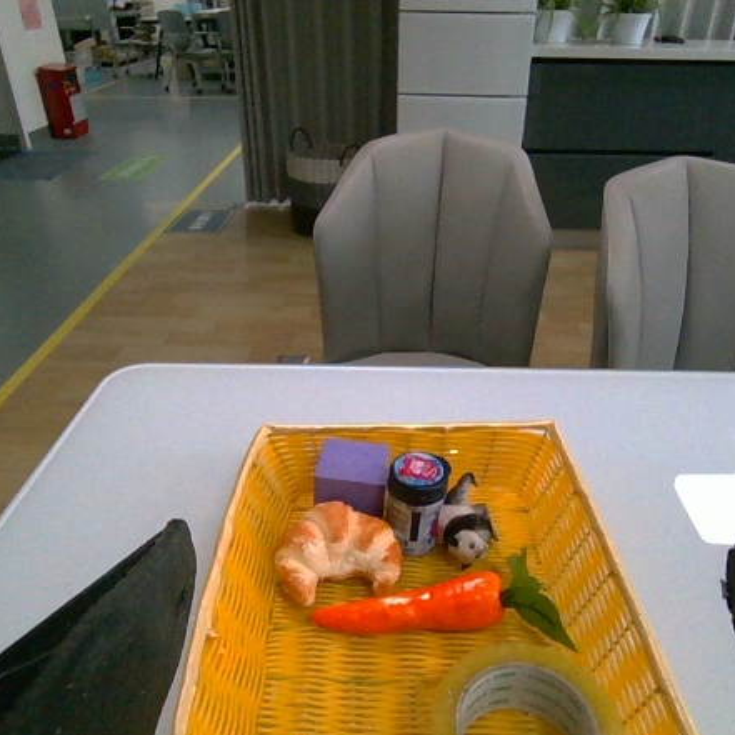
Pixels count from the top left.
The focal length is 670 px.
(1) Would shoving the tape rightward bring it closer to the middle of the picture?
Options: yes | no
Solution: no
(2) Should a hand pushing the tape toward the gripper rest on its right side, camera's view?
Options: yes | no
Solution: yes
